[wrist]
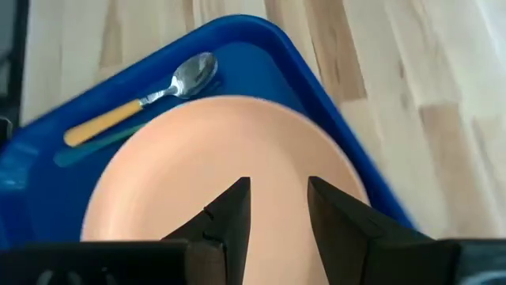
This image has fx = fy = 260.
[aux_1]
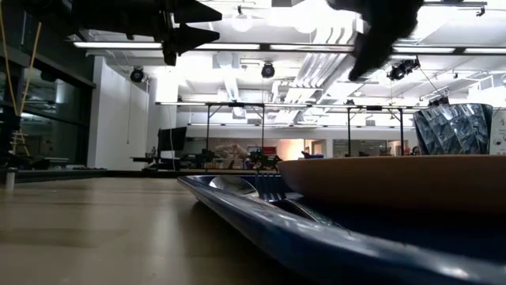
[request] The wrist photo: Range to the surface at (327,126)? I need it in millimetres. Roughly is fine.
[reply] 250 millimetres
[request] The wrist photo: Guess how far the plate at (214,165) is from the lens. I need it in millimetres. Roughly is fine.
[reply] 259 millimetres
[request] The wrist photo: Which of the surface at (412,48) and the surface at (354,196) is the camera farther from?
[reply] the surface at (412,48)
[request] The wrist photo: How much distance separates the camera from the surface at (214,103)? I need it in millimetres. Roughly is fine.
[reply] 241 millimetres
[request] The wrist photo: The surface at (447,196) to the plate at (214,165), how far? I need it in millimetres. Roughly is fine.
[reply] 223 millimetres
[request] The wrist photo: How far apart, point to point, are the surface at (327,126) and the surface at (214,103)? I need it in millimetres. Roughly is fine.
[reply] 110 millimetres
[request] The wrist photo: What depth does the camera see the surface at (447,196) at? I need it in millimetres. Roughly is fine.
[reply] 235 millimetres
